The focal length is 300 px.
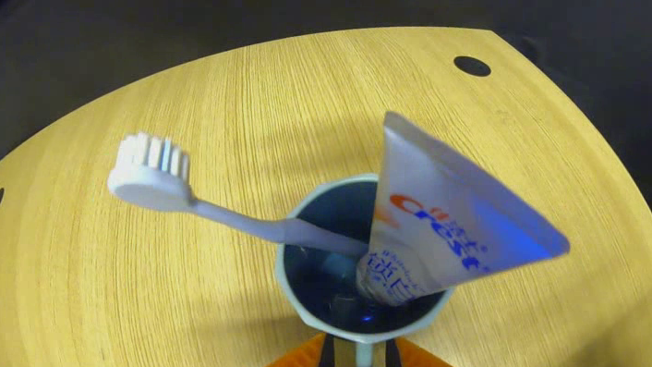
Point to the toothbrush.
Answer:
(203,202)

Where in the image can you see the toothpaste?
(443, 220)

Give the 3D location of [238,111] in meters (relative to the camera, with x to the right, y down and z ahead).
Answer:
(-0.108, -0.101, 0.344)

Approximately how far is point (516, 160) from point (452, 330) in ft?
0.72

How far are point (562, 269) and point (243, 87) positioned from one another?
0.45 meters

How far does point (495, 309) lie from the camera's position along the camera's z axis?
7.79 inches

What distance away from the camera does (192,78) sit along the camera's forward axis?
1.284 ft

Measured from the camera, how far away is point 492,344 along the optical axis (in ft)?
0.60

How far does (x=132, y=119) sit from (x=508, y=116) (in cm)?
51.9

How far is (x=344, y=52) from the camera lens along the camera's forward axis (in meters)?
0.40

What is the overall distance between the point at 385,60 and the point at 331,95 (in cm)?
11.8

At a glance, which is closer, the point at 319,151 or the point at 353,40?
the point at 319,151

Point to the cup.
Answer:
(330, 275)

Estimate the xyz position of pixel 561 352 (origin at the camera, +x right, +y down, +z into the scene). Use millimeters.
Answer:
(215, 173, 164)

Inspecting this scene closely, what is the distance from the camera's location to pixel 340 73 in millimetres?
372

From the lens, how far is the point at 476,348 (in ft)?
0.60

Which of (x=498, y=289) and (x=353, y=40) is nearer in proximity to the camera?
(x=498, y=289)

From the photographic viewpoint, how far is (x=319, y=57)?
1.291ft

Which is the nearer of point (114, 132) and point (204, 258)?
point (204, 258)

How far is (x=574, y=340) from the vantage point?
0.17 meters
